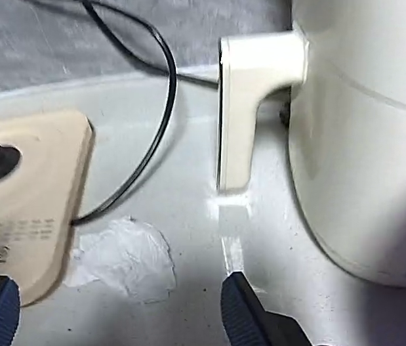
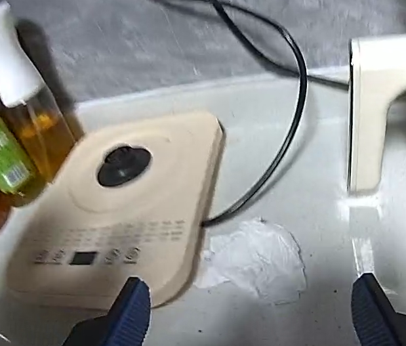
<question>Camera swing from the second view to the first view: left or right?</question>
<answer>right</answer>
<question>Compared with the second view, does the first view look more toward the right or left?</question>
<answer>right</answer>
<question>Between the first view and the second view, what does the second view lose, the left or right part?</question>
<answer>right</answer>
